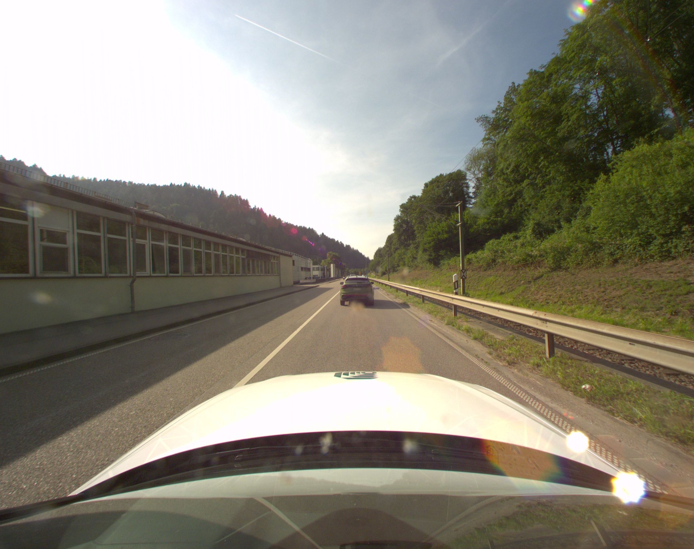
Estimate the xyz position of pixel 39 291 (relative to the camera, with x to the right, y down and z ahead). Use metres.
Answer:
(-8.91, 0.51, 7.40)

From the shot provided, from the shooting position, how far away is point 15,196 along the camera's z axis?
6834 millimetres

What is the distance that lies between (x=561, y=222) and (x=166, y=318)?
32.7 metres

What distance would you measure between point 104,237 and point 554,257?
25.5 m

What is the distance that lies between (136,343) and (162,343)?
0.63m

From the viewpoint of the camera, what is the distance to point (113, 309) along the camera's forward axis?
31.7 ft

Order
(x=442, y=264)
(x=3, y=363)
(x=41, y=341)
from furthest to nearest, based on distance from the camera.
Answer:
1. (x=442, y=264)
2. (x=41, y=341)
3. (x=3, y=363)

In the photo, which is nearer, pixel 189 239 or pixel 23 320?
pixel 23 320

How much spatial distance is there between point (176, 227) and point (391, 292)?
14800 millimetres

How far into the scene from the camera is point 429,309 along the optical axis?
10226 mm

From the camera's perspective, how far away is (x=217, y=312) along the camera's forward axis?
1044 centimetres

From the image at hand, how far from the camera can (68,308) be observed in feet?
26.8

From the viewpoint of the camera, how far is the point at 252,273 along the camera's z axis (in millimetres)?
22477

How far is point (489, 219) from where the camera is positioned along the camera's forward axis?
41.1 meters

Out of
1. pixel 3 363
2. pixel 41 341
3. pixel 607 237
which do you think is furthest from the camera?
pixel 607 237

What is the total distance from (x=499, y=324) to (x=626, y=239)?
12.9 metres

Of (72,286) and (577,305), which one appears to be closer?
(72,286)

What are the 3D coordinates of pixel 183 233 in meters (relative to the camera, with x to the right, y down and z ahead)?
(-8.69, -2.00, 13.40)

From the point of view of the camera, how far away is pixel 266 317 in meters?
9.56

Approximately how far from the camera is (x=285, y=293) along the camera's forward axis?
21.2 metres

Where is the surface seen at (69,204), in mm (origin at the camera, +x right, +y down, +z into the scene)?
(-8776, -2102, 8074)

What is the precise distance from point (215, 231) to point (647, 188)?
931 inches

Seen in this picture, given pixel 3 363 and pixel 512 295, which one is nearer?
pixel 3 363
